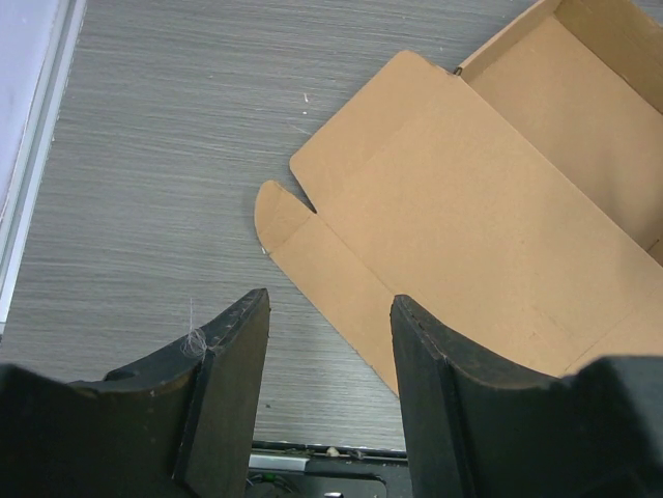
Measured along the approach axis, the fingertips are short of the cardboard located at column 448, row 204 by 18 cm.
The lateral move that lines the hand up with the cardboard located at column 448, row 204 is 11 cm to the right.
